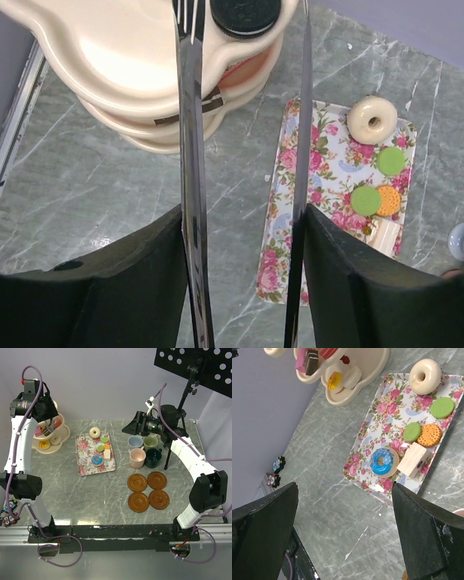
For alignment with the black sandwich biscuit at (244,3), what lateral step should the arm take (mm)? 7 mm left
How far away along the pointing direction is the black sandwich biscuit at (244,3) from the gripper fingertips (mm)? 139 mm
